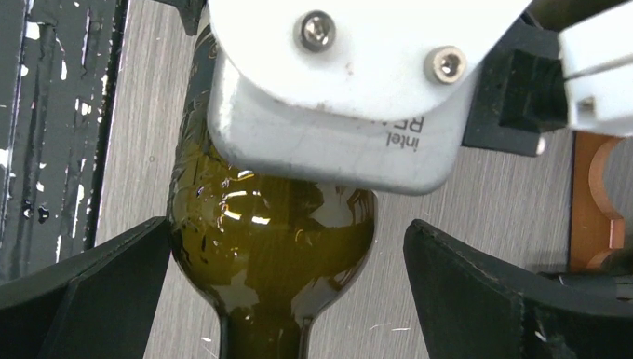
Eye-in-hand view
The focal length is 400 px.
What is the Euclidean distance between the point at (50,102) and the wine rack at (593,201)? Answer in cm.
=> 45.1 cm
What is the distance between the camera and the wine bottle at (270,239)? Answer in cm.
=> 10.6 cm
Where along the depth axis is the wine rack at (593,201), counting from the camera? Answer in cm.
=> 36.3 cm
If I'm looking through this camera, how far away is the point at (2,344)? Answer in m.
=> 0.061 m
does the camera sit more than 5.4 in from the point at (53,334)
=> no
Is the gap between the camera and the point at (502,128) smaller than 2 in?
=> no
